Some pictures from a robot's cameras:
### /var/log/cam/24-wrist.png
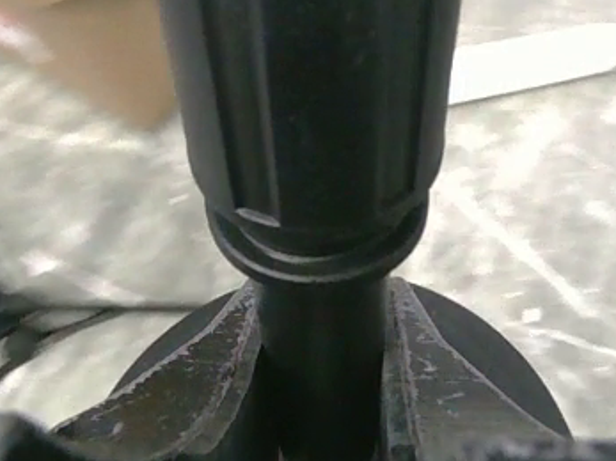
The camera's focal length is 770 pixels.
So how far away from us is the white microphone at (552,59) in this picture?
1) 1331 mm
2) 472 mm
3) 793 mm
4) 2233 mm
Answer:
2
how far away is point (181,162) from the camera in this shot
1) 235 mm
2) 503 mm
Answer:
2
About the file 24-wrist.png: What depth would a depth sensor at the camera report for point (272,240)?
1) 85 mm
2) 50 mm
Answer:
1
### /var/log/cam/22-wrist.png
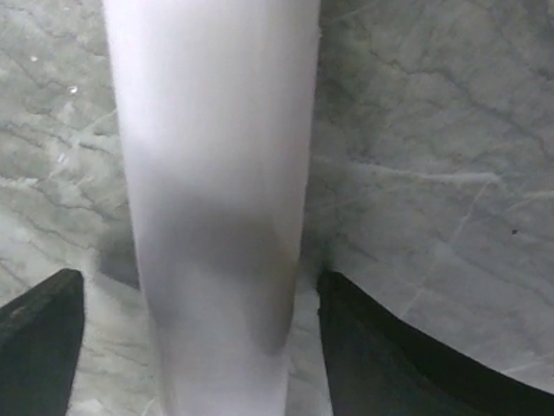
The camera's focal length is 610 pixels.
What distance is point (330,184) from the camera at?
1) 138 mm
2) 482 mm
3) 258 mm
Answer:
1
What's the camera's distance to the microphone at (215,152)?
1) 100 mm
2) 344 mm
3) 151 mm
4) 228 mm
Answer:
1
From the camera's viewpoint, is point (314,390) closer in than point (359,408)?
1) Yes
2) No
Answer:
2
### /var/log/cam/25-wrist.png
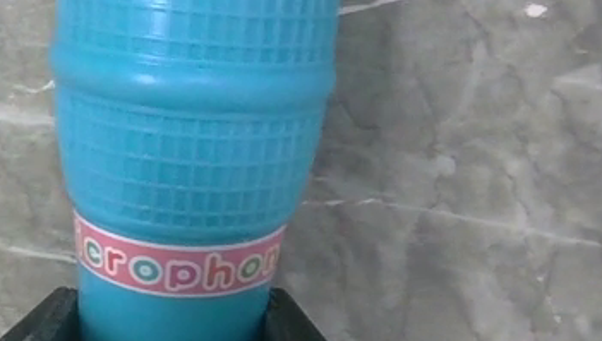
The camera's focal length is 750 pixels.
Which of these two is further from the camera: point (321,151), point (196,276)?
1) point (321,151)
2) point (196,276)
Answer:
1
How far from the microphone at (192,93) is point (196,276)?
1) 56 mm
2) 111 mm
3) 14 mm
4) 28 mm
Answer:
4
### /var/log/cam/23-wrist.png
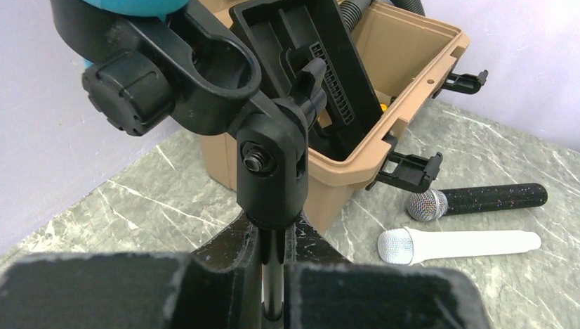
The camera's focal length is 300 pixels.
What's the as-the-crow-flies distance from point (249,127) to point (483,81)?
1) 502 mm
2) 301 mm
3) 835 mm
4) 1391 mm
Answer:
1
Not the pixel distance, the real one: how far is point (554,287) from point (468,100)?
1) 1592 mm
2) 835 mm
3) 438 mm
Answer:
3
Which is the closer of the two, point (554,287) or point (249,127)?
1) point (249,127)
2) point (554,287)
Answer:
1
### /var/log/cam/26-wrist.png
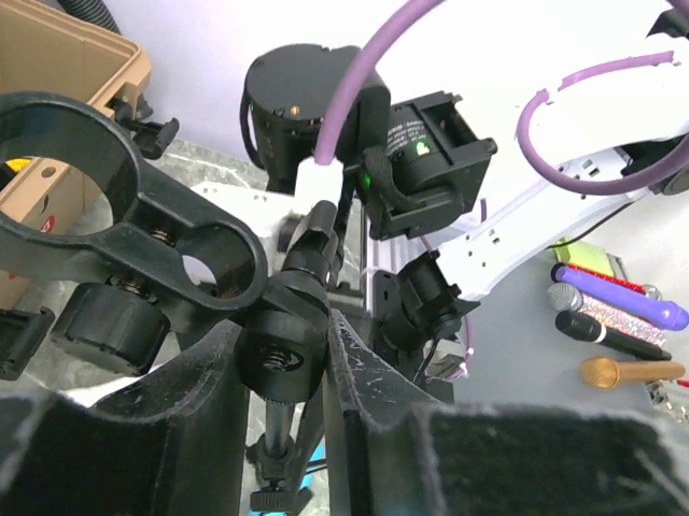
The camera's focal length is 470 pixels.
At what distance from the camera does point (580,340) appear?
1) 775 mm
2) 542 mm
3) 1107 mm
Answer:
1
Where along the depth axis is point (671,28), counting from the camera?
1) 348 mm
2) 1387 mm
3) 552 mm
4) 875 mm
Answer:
1
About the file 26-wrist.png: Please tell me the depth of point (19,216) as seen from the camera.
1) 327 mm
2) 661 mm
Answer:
1
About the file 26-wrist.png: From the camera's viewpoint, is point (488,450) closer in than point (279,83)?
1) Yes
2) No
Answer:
1
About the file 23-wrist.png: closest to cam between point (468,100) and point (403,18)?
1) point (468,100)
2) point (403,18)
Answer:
2
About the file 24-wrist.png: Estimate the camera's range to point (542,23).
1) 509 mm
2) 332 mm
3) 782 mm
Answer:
1
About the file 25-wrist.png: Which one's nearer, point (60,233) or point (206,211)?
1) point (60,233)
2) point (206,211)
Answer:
2
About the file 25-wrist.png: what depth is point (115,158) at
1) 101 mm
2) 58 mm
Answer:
1
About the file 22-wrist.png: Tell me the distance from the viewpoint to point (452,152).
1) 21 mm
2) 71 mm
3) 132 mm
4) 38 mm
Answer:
3
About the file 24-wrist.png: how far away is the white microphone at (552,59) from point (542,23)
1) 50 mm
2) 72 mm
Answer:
1
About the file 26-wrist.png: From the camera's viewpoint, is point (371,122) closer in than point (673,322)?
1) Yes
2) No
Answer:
1
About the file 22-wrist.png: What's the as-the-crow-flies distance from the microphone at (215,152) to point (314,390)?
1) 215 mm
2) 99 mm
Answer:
2
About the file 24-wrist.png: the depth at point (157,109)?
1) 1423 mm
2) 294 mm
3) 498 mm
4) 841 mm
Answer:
3
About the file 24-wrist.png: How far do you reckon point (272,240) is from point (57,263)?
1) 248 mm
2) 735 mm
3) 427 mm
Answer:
3
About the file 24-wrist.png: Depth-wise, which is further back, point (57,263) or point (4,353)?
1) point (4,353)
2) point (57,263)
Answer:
2
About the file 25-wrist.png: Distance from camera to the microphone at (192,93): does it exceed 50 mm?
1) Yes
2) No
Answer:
1
